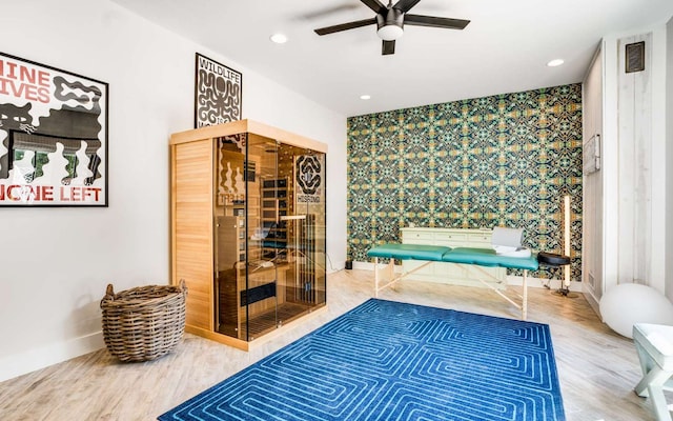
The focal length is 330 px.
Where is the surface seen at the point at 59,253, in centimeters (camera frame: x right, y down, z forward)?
(-195, 30, 234)

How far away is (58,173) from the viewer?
232 cm

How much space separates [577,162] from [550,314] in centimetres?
215

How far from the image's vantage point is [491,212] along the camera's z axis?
483 centimetres

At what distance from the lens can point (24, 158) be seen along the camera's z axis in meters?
2.17

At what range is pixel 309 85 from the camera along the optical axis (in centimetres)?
445

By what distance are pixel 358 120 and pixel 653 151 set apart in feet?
13.0

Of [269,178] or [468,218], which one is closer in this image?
[269,178]

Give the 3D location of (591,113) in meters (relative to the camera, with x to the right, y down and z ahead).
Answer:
(2.90, -1.11, 3.77)

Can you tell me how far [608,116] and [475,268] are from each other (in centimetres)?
231

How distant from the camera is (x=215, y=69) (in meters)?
3.47

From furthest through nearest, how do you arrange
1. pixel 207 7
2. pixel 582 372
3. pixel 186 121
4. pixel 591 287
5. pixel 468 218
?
1. pixel 468 218
2. pixel 591 287
3. pixel 186 121
4. pixel 207 7
5. pixel 582 372

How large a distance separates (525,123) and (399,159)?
72.9 inches

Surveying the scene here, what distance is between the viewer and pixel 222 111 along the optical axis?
3.55 meters

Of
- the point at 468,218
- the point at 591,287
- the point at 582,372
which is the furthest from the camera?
the point at 468,218

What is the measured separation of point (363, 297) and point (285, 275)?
1.29 m

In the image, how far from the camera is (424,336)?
9.22 ft

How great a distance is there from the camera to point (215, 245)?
2736mm

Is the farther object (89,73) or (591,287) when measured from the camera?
(591,287)

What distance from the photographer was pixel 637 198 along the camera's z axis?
9.89 ft

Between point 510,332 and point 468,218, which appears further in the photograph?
point 468,218

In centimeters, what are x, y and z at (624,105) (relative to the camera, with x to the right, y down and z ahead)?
(268, -97, 308)

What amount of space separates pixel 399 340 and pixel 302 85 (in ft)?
11.1
